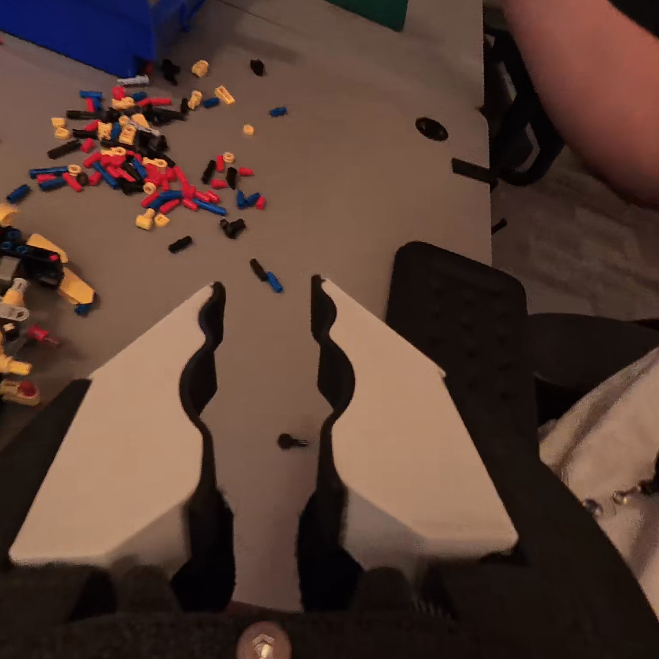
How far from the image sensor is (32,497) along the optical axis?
0.065 m

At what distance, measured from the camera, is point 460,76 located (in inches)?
22.15

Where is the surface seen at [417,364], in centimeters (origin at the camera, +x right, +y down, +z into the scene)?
(1.8, 0.7, 10.1)

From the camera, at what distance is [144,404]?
8.4 centimetres

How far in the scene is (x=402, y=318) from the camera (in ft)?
1.011

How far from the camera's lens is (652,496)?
0.243 meters

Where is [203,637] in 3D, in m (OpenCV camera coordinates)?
(-0.014, 0.034, 0.049)

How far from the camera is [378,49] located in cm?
53.1

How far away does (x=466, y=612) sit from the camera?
0.060 m

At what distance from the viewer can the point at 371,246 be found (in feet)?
1.170

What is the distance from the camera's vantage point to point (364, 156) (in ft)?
1.358
